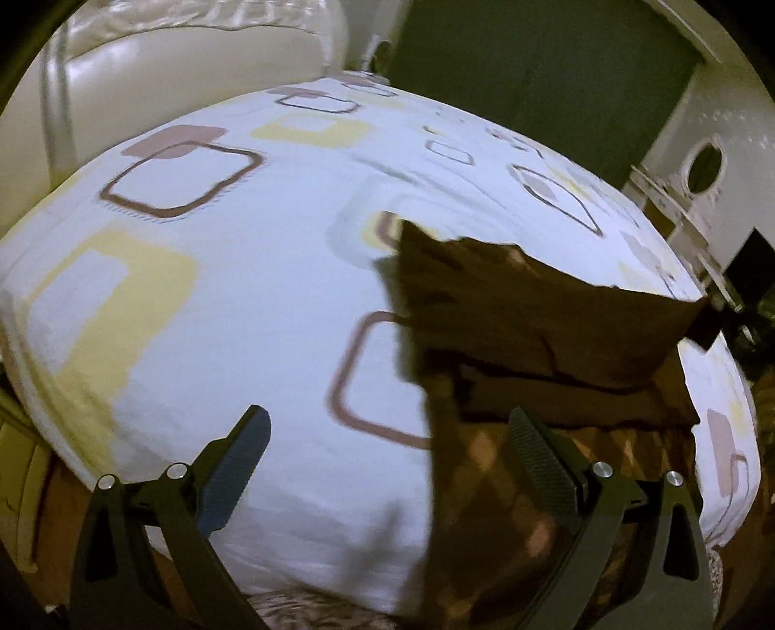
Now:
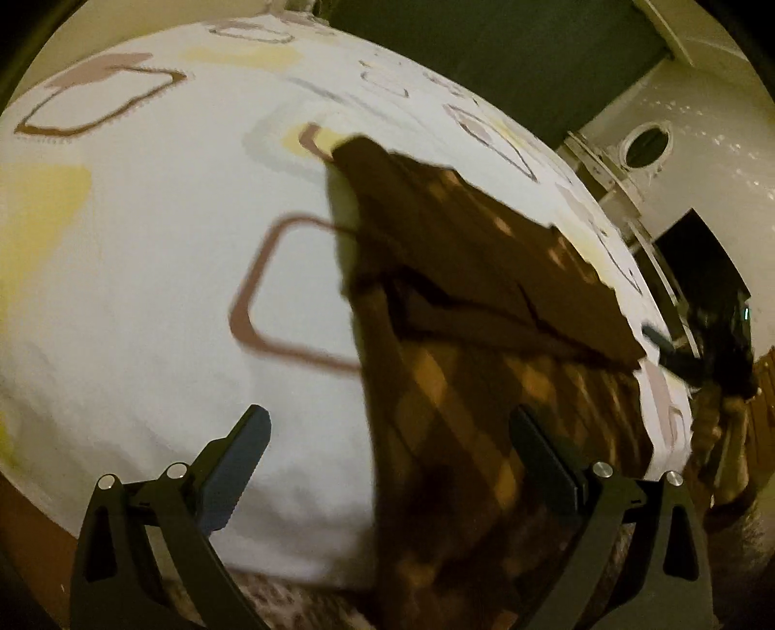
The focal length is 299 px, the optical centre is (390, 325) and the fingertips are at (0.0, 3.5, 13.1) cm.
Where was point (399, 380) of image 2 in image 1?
[456, 452]
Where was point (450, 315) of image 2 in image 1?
[501, 392]
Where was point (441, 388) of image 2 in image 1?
[491, 459]
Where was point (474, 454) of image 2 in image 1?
[513, 511]
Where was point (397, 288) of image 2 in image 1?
[464, 375]
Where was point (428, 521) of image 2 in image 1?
[468, 562]
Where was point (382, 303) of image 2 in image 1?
[450, 391]
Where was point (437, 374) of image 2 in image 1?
[488, 448]
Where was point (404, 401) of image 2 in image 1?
[459, 468]
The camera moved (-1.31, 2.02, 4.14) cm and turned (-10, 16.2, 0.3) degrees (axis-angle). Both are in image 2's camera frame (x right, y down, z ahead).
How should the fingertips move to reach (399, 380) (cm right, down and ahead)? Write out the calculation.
Same point in image 1: (456, 452)
Lens distortion: too large to triangulate
Depth ~ 14.2 cm
Right of the camera = (x - centre x) * depth / focal length = (399 - 390) * 14.2 / 299 = 0.4 cm
Down from the camera = (y - centre y) * depth / focal length = (380 - 325) * 14.2 / 299 = 2.6 cm
Offset = (right, down, depth) - fingertips = (0.4, 2.6, 14.2) - (0.0, 3.5, 13.1) = (0.4, -0.9, 1.1) cm
Would closing now pinch that exact spot? maybe
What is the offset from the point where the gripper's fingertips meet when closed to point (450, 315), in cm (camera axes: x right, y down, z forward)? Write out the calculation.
Same point in image 1: (501, 392)
Lens distortion: too large to triangulate
Depth ~ 16.9 cm
Right of the camera = (x - centre x) * depth / focal length = (450 - 390) * 16.9 / 299 = 3.4 cm
Down from the camera = (y - centre y) * depth / focal length = (315 - 325) * 16.9 / 299 = -0.6 cm
Offset = (right, down, depth) - fingertips = (3.4, -0.6, 16.9) - (0.0, 3.5, 13.1) = (3.4, -4.1, 3.8) cm
Would closing now pinch that exact spot? no
